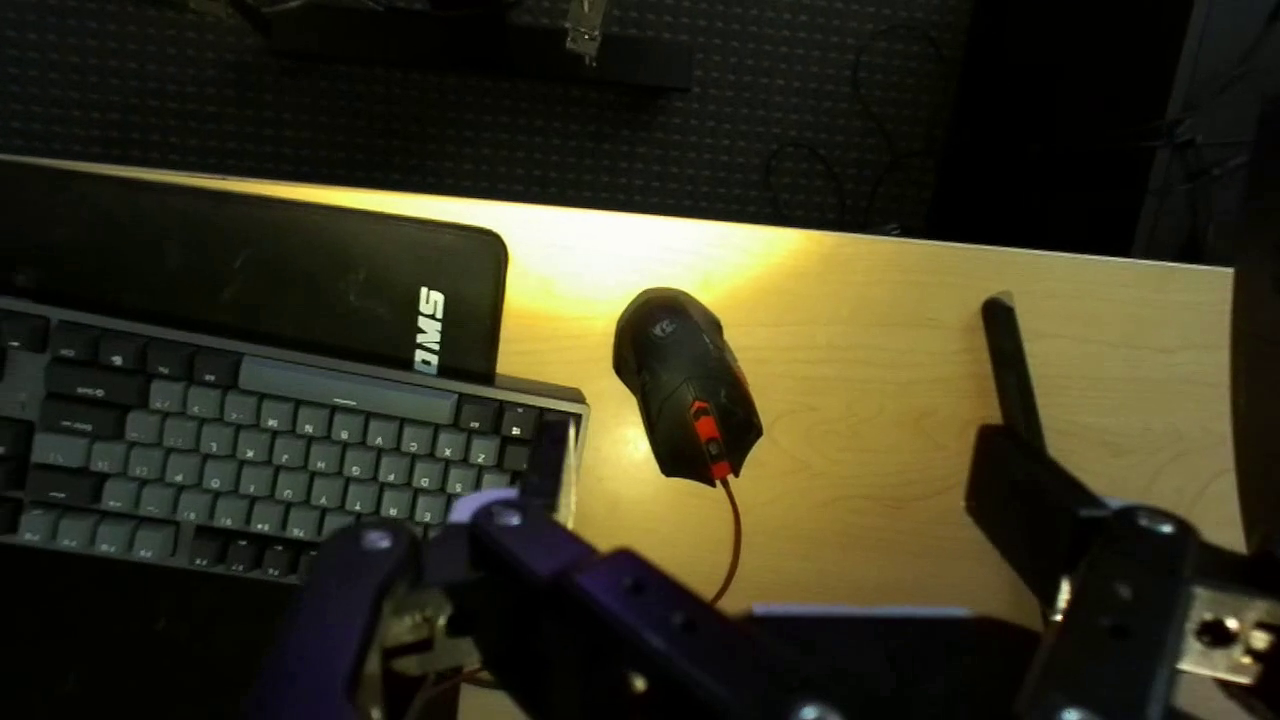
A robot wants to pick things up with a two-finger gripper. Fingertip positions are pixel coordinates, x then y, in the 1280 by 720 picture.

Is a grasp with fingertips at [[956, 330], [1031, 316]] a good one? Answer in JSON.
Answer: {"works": true}

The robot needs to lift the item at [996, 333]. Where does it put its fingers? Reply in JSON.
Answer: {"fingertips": [[985, 291], [1021, 420]]}

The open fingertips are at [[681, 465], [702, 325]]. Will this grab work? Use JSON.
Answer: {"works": false, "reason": "slips"}

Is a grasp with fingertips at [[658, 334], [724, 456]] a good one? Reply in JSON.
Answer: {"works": false, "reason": "too_narrow"}

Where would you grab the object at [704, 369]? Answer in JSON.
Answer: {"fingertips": [[622, 416], [751, 364]]}

